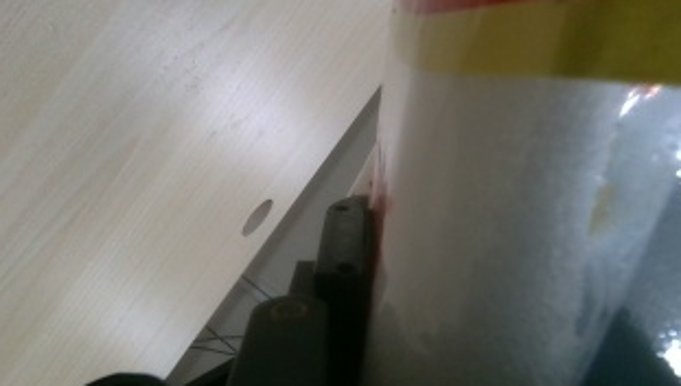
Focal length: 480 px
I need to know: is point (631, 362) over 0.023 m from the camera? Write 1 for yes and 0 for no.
1
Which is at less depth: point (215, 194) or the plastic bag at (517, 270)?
plastic bag at (517, 270)
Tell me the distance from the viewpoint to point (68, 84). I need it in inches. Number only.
8.8
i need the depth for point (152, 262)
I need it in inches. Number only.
16.2
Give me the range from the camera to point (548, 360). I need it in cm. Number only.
5.7
